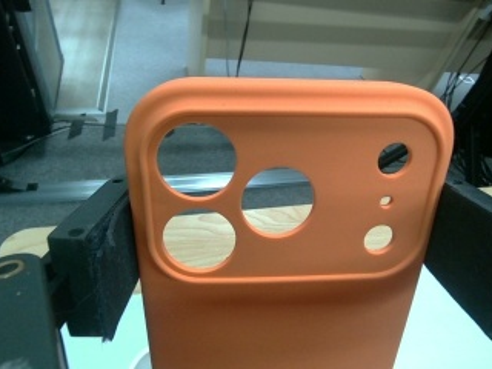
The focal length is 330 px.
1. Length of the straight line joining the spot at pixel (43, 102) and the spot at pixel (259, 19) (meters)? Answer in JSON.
{"answer_m": 0.90}
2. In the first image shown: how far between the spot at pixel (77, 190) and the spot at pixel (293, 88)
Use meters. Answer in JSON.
{"answer_m": 1.31}
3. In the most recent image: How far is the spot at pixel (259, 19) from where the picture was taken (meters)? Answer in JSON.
{"answer_m": 1.32}
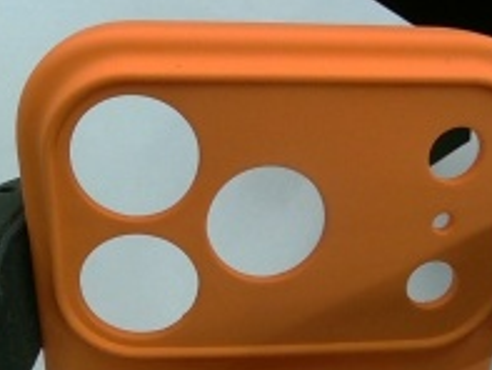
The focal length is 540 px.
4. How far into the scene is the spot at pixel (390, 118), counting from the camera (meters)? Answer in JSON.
{"answer_m": 0.07}
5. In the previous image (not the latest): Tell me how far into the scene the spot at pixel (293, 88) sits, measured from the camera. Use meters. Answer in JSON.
{"answer_m": 0.07}
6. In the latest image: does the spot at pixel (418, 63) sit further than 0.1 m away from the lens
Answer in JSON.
{"answer": false}
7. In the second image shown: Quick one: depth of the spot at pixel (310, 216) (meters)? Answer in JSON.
{"answer_m": 0.31}
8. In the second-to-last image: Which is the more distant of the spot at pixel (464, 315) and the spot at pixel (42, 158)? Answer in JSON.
{"answer": "spot at pixel (42, 158)"}
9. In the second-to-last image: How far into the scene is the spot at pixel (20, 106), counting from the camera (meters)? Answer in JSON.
{"answer_m": 1.25}
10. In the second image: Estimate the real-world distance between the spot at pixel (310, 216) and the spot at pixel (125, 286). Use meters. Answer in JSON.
{"answer_m": 0.11}
